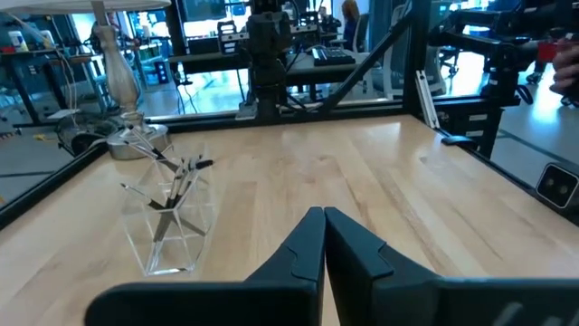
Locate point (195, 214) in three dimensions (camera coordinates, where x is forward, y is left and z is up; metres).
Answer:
(0.406, 0.133, -0.067)

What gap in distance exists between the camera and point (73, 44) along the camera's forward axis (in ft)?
11.479

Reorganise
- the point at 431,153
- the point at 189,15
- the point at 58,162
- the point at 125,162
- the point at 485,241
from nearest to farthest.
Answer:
the point at 485,241 → the point at 431,153 → the point at 125,162 → the point at 189,15 → the point at 58,162

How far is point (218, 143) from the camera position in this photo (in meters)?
0.648

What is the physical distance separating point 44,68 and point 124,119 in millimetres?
3965

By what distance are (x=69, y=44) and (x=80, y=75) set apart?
0.356 meters

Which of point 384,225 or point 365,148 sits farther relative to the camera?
point 365,148

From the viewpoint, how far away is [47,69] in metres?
3.447

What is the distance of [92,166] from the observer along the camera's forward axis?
58.2cm

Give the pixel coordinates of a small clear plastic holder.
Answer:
(167,237)

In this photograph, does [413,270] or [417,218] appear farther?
[417,218]

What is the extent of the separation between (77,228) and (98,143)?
0.304m

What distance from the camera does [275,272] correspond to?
0.061 m

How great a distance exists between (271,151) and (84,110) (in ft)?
12.337

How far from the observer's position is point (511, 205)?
369 mm

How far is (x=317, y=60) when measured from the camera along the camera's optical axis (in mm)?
1122

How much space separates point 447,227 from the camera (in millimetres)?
339

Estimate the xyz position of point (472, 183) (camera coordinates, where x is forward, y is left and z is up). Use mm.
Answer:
(423, -262, -25)
